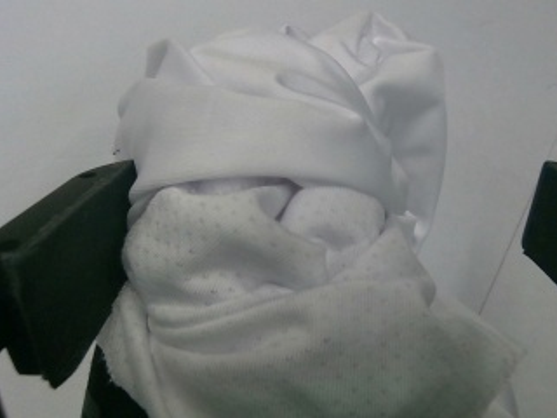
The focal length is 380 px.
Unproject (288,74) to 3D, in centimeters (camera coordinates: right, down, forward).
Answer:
(0.2, -2.8, 7.9)

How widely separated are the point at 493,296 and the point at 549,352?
28mm

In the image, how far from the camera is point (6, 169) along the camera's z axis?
153 millimetres

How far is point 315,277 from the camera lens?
0.054m

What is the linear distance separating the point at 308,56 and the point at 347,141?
0.021m

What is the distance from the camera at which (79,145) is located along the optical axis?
0.519 ft

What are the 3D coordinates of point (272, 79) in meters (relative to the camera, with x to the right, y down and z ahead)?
(-0.001, -0.026, 0.075)

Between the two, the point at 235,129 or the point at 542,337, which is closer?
the point at 235,129

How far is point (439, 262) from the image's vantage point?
14.4 cm

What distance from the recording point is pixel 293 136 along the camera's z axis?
6.6 centimetres

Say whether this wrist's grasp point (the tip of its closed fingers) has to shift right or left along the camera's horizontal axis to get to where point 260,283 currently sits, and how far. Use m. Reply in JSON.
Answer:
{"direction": "left", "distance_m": 0.017}

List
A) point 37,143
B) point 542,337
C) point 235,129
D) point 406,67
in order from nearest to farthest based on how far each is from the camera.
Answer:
point 235,129 < point 406,67 < point 542,337 < point 37,143

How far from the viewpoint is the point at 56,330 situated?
62 millimetres

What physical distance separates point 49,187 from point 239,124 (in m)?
0.116

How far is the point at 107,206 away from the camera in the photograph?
7.5 centimetres

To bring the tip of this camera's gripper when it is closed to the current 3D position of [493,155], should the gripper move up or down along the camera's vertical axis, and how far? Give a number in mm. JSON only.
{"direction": "up", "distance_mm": 19}

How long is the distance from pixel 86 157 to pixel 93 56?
0.164 feet

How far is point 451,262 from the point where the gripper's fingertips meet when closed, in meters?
0.071

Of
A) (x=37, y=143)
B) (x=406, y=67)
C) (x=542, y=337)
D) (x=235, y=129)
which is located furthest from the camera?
(x=37, y=143)

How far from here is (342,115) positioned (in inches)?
2.73

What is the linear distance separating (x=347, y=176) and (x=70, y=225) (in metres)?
0.048

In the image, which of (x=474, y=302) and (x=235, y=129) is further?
(x=474, y=302)

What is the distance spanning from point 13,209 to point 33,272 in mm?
109

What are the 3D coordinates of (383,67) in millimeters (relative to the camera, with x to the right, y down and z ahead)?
(31, -42, 108)

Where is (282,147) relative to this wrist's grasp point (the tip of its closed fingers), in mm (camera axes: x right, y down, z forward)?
(-14, -5, -49)

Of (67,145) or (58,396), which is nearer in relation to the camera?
(58,396)

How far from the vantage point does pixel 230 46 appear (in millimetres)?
85
